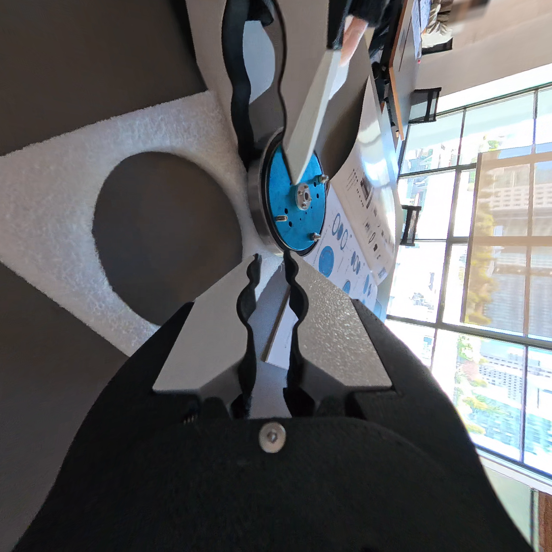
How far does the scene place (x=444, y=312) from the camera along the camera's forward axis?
2.988 m

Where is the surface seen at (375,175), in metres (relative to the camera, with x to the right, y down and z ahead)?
(0.157, -0.159, 0.366)

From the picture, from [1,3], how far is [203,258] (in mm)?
112

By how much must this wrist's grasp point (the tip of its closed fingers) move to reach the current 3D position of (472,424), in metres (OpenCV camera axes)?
(2.131, 1.625, 2.360)

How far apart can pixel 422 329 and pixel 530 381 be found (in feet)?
3.412

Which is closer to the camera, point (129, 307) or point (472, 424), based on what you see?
point (129, 307)

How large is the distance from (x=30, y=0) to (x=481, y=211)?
4248 mm

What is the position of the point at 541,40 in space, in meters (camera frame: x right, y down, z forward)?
(3.686, -3.275, 3.215)

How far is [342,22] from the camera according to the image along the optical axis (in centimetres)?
9.0

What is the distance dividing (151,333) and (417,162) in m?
5.031

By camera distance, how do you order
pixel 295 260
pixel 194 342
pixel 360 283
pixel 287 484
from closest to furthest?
pixel 287 484
pixel 194 342
pixel 295 260
pixel 360 283

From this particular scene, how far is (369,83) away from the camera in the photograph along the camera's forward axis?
337 mm

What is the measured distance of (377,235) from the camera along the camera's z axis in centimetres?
38.9

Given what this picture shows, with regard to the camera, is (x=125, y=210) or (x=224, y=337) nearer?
(x=224, y=337)

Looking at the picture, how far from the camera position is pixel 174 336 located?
0.079 metres

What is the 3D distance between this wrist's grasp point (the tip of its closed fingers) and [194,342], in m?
0.088

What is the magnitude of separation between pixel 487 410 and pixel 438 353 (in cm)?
66.9

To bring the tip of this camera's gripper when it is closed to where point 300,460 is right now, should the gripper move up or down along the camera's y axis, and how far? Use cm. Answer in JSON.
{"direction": "down", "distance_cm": 5.0}

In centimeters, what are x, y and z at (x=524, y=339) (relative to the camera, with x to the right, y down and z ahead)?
(266.4, 67.7, 248.5)

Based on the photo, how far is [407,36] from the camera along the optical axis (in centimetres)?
210.0

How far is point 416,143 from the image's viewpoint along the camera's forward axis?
4.139m

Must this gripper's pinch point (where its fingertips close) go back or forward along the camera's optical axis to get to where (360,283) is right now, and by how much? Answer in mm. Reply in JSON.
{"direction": "forward", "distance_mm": 231}

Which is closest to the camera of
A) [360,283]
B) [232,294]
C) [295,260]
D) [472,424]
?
[232,294]

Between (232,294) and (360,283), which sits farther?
(360,283)

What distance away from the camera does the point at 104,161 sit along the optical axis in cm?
9.2

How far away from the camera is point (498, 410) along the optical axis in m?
2.438

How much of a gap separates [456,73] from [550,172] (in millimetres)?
2278
